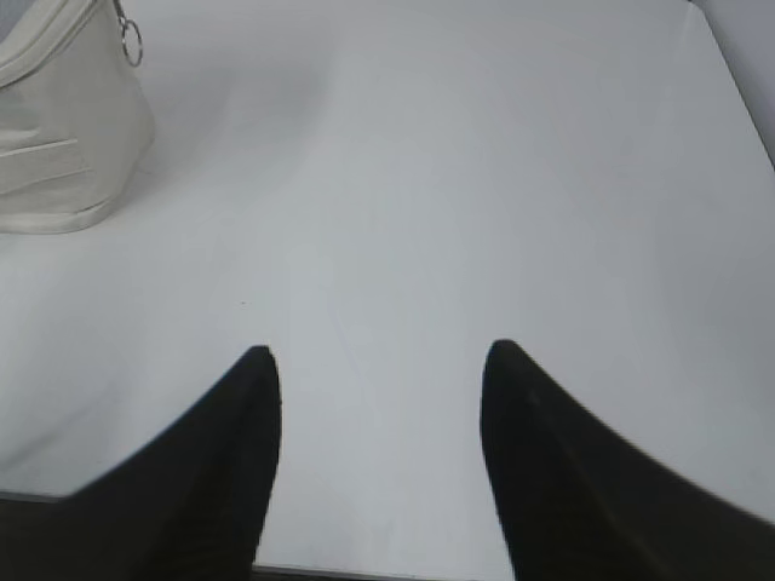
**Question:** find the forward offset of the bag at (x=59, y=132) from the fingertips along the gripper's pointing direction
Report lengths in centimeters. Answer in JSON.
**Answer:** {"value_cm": 27.0}

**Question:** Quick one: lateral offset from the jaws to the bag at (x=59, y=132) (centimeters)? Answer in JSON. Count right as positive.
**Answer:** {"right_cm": -19.1}

